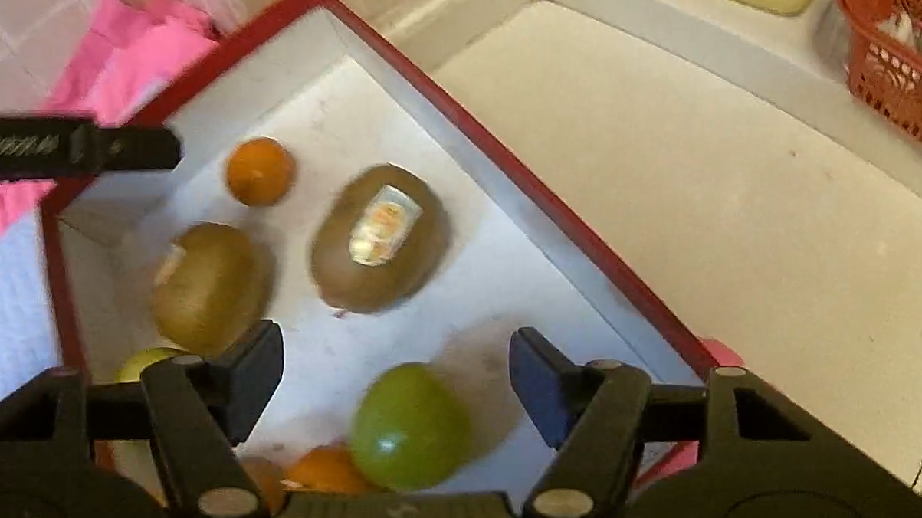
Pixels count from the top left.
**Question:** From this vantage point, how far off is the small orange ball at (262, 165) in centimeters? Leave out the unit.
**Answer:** 30.4

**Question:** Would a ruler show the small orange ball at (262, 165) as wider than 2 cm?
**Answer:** yes

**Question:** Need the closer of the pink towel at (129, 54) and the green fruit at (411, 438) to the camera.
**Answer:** green fruit

